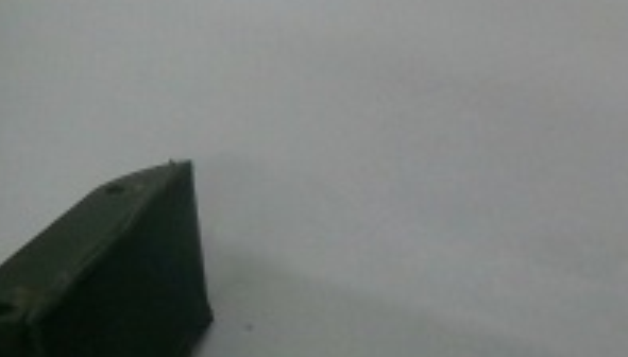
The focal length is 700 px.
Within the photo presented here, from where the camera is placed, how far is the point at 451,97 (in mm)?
120

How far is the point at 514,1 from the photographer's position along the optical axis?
0.12 metres

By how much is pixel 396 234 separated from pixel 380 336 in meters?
0.02

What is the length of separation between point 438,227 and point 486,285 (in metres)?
0.01

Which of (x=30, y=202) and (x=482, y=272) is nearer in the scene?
(x=482, y=272)

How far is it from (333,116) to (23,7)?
0.07 m

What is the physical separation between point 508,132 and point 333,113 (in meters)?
0.03

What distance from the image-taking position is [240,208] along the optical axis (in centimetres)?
11.9

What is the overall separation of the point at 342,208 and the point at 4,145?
0.202 ft

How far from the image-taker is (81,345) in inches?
2.73

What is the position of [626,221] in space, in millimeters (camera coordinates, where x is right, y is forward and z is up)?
(50, 105, -7)

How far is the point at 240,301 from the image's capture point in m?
0.11

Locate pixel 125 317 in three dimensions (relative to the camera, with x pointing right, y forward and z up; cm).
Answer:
(-1.9, 7.7, -1.4)

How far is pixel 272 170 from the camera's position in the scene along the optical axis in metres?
0.12

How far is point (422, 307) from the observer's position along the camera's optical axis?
0.11 m

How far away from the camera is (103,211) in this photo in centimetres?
8.1

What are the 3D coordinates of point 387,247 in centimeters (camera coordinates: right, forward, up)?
(1.2, 11.2, -1.1)

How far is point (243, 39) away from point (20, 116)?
0.04 m

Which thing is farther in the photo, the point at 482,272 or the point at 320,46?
the point at 320,46

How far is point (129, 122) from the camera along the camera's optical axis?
0.425 feet
